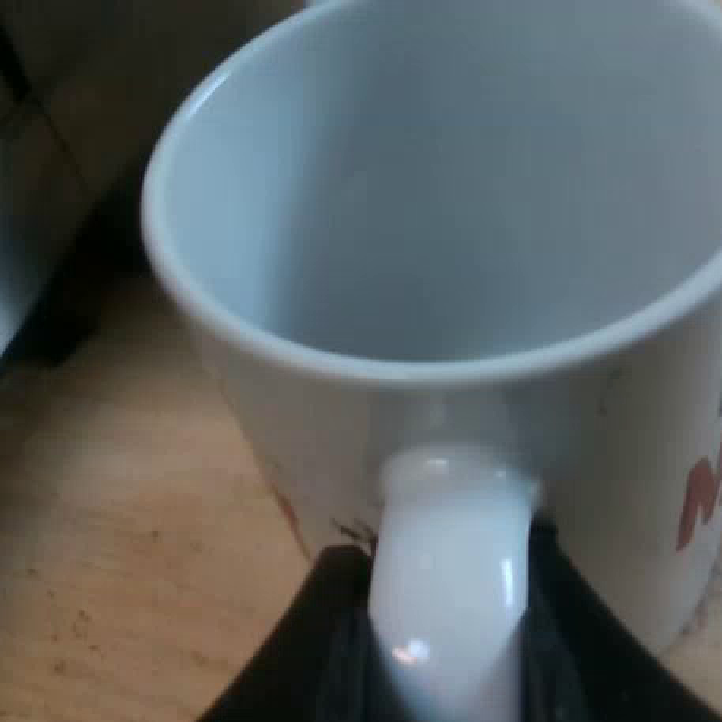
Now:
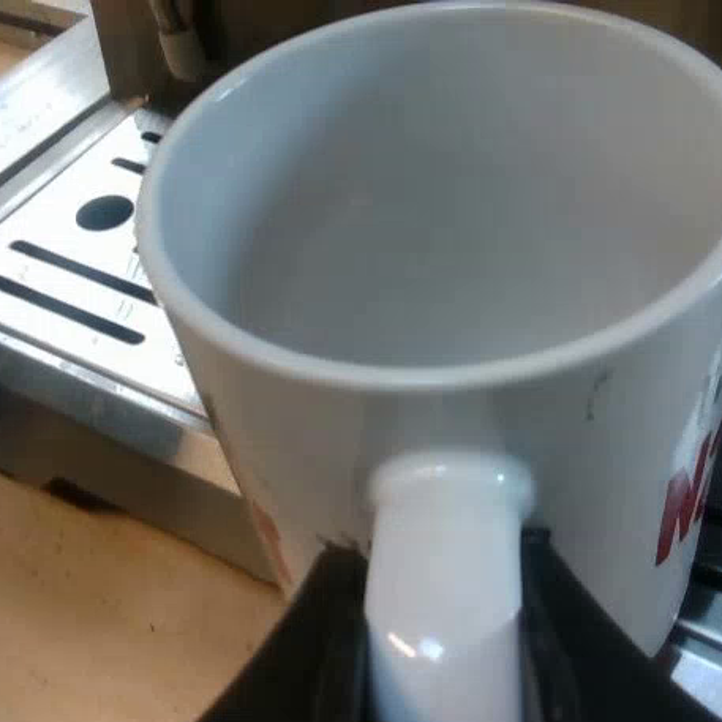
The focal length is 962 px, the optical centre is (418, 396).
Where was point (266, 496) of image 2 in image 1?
moved
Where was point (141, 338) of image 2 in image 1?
out of view
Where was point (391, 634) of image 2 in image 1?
moved
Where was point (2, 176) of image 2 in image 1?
out of view
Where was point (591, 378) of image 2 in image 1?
moved
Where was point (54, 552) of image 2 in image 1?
out of view
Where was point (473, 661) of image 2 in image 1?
moved
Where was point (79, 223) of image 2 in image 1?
out of view
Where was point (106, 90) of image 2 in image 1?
out of view
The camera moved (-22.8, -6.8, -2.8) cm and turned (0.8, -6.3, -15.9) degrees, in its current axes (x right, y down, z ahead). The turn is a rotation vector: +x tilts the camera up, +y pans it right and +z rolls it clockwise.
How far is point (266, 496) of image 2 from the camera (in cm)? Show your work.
In image 1: it moved, so can't triangulate
Estimated depth ~ 13.3 cm
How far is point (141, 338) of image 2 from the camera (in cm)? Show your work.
In image 1: out of view, so can't triangulate
Estimated depth ~ 28.3 cm
